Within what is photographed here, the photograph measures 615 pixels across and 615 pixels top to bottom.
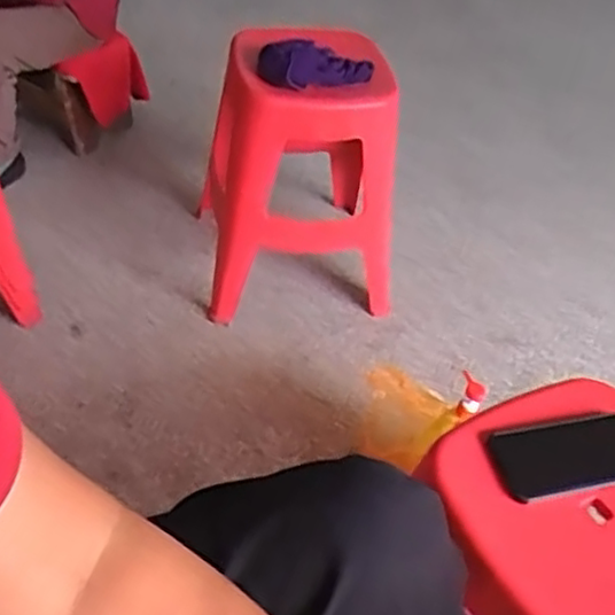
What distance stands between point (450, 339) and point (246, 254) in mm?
449

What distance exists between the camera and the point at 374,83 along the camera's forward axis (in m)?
1.344

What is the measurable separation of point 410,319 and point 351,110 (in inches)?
19.39

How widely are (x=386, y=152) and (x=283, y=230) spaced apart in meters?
0.260

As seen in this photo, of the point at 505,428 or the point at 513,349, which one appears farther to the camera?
the point at 513,349

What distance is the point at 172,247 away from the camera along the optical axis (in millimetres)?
1679

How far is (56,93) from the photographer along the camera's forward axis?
1.809 m

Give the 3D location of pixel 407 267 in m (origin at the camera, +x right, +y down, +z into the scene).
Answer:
(0.221, -0.088, 1.692)

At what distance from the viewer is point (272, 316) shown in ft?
5.096

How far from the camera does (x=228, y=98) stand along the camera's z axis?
1.377 meters

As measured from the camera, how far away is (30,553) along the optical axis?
337 millimetres

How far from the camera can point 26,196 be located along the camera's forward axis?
1756 mm

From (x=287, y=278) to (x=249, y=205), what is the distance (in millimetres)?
205

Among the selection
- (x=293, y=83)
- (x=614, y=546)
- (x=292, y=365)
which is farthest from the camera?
(x=292, y=365)

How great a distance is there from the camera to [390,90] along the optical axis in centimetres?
133.3

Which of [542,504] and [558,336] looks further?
[558,336]

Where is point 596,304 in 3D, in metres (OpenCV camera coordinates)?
(0.603, -0.007, 1.616)

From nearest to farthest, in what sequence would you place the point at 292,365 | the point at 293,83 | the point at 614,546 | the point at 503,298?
the point at 614,546 < the point at 293,83 < the point at 292,365 < the point at 503,298

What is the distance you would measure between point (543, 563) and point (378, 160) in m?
0.824

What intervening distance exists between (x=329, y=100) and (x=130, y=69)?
32.53 inches

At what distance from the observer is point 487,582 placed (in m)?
0.711

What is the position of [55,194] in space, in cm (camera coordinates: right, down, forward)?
(-57.8, -26.0, 174.1)

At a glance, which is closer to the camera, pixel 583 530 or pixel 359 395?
pixel 583 530
